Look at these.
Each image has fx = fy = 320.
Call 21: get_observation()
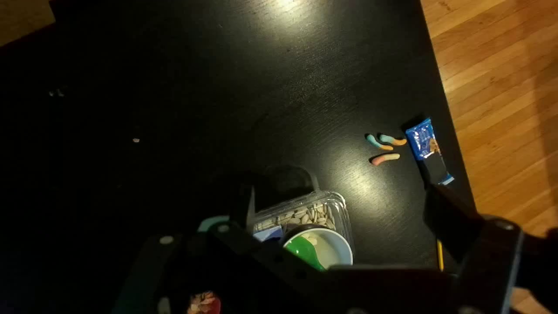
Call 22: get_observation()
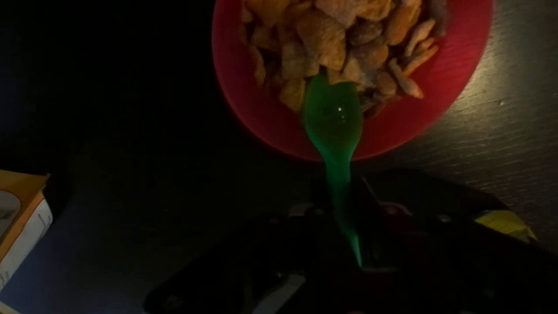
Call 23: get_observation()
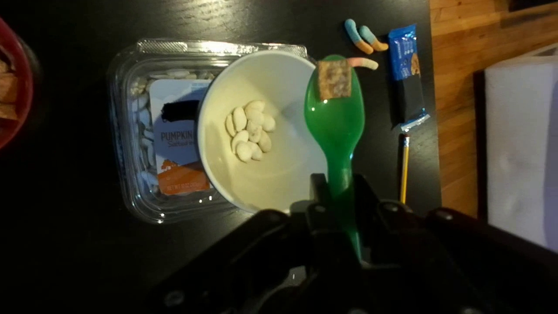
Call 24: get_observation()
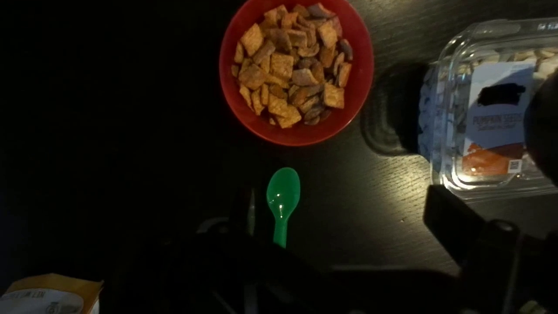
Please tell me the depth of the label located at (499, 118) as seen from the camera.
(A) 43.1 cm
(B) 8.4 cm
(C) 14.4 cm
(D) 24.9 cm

D

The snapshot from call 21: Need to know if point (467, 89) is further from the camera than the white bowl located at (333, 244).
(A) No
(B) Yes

B

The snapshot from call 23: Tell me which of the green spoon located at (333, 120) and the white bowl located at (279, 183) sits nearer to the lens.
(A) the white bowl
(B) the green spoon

B

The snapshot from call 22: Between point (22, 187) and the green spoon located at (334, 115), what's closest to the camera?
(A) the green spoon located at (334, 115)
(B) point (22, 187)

A

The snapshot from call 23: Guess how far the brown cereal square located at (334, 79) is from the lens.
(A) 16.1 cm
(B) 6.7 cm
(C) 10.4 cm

A

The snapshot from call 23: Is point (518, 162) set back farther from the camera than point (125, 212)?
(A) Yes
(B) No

A

